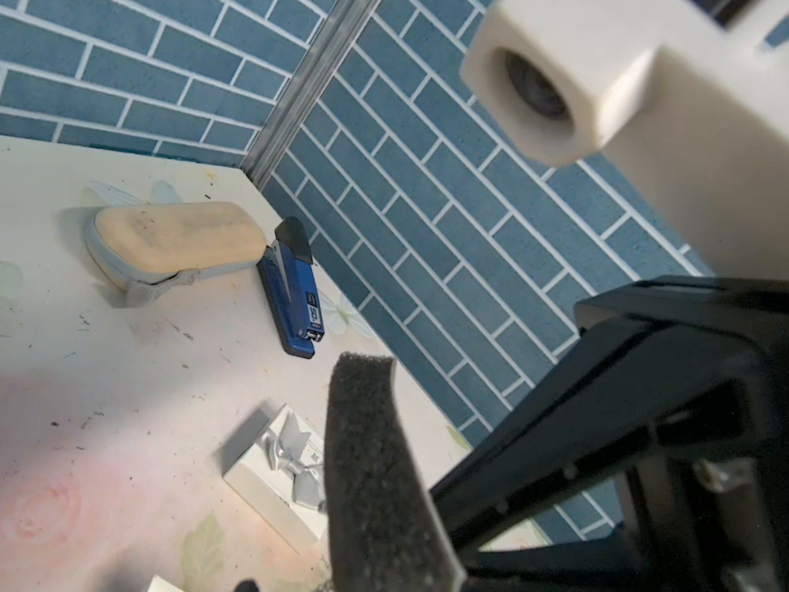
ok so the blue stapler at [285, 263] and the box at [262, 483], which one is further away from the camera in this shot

the blue stapler

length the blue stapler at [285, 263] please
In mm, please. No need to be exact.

roughly 147 mm

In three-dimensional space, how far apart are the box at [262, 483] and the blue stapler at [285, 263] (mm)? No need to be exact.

roughly 240 mm

